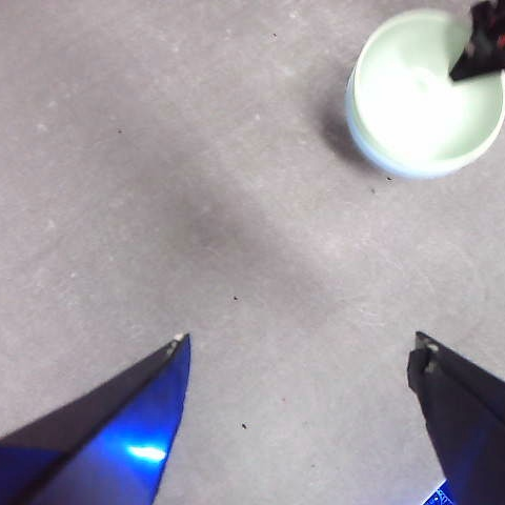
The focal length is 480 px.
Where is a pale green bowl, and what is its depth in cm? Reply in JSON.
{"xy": [421, 123], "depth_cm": 48.9}
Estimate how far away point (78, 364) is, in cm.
46.0
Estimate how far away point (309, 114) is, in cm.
56.7
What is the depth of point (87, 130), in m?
0.550
